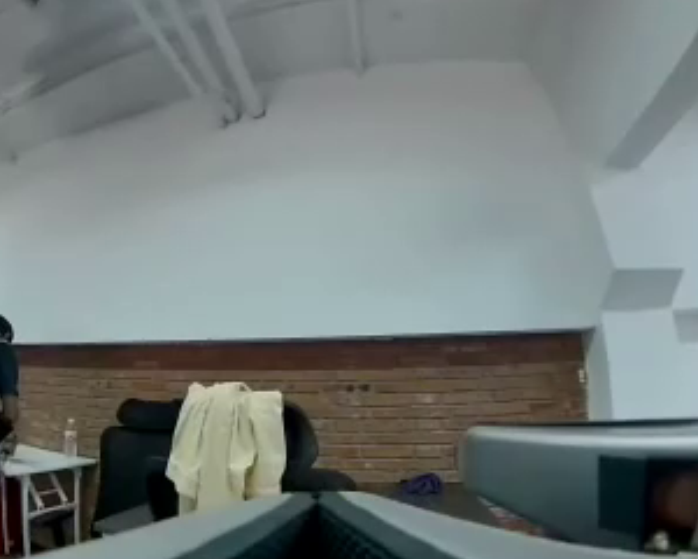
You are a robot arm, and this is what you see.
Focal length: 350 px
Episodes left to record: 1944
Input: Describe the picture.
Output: A low, upward-tilted view of a room with a tall white wall above a brick section, black office chairs with a pale yellow garment draped over one, and a person partly visible at the left edge.
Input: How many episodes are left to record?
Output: There are 1944 episodes left to record.
Input: Say the depth of the clothing at (226, 443). Measure in cm. No need to be exact. Digits only.
Output: 57
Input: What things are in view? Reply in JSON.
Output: ["white wall", "brick wall", "ceiling pipes", "black office chairs", "pale yellow garment", "white table", "bottle", "purple item", "person", "gripper parts"]
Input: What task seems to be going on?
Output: No clear task is visible; the camera is just facing up toward a wall and office chairs.
Input: I'm trying to figure out if the point at (5, 220) or the point at (445, 336) is closer to the camera. Which?
Output: point at (445, 336)
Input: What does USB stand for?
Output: Universal Serial Bus
